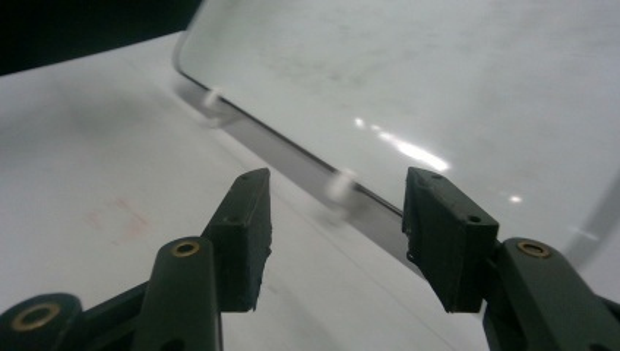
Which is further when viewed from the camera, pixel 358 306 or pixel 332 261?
pixel 332 261

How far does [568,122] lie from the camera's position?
0.15 metres

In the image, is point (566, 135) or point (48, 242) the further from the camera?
point (48, 242)

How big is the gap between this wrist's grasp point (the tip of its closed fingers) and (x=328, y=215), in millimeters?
112

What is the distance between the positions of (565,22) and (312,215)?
0.583 feet

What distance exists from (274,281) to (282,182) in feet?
0.28

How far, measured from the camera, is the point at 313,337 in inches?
6.41

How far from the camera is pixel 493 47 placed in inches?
6.95

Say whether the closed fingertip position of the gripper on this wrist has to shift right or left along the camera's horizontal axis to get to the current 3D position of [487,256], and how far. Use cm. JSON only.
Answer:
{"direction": "right", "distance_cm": 3.2}

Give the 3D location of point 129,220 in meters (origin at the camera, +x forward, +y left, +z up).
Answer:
(0.230, 0.131, -0.033)

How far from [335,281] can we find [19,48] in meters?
0.57

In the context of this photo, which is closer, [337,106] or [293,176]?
[337,106]

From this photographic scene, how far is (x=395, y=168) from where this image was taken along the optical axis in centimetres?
18.8

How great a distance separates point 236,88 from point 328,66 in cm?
9.5

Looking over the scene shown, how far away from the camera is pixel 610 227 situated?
0.13m

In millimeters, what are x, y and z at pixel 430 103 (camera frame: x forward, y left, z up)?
(187, -72, 43)

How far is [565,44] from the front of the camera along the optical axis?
6.23 inches

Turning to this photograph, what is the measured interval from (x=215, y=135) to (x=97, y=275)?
154mm

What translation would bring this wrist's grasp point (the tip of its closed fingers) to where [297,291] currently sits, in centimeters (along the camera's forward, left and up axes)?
(6.9, 1.6, -6.0)

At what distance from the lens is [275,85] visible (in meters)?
0.26

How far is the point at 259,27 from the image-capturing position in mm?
292

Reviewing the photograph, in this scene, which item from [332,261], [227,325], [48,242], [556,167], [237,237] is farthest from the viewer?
[48,242]

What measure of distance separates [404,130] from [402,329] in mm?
111

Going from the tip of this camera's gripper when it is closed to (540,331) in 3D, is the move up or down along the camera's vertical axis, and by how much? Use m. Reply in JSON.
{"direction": "down", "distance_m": 0.019}

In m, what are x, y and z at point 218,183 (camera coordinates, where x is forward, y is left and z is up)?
(0.254, 0.073, -0.007)

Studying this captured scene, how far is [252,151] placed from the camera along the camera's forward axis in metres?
0.28

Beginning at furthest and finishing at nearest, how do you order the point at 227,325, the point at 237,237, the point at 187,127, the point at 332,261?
the point at 187,127 > the point at 332,261 > the point at 227,325 > the point at 237,237
